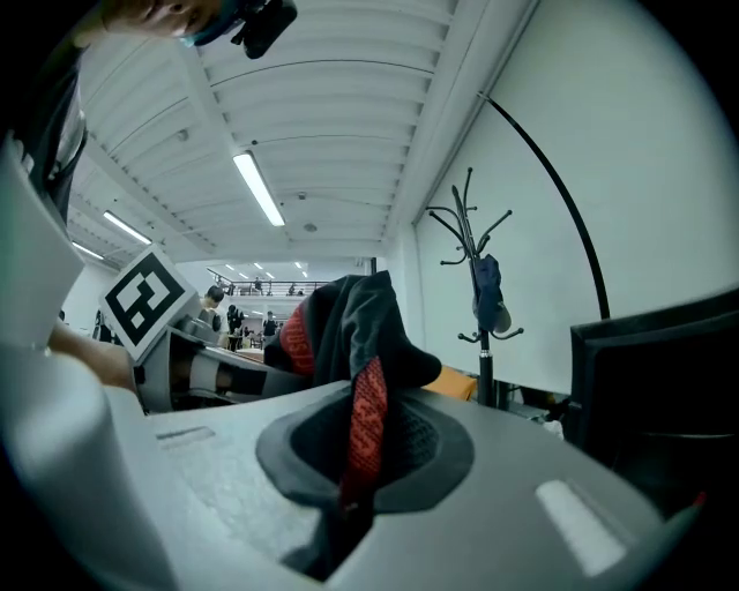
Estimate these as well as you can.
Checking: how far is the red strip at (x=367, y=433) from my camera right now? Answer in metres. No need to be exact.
~0.07 metres.
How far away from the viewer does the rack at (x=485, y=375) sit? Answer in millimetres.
~525 millimetres.
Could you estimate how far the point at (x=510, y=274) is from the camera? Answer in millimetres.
~815 millimetres.
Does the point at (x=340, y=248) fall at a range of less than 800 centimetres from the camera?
Yes.
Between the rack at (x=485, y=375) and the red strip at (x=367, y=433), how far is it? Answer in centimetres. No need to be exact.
~65 centimetres.
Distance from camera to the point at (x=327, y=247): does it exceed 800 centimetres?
No.
